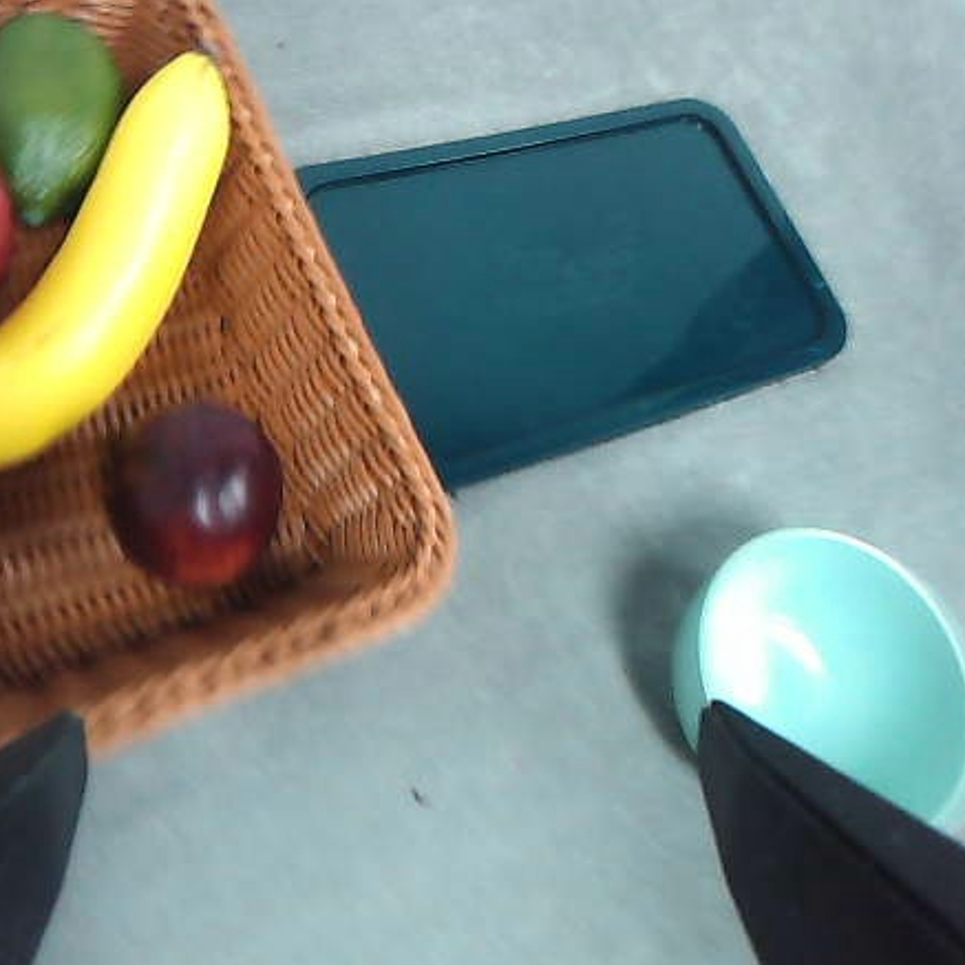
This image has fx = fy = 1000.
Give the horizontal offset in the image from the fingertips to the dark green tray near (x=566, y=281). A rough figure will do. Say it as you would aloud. Right by eight centimetres
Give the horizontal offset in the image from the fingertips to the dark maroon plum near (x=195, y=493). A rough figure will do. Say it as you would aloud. Left by six centimetres
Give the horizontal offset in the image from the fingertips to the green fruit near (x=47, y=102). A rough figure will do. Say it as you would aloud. Left by thirteen centimetres
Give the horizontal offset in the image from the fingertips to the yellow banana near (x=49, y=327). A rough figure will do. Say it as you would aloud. Left by twelve centimetres
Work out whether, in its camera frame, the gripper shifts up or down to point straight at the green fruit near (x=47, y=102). Up
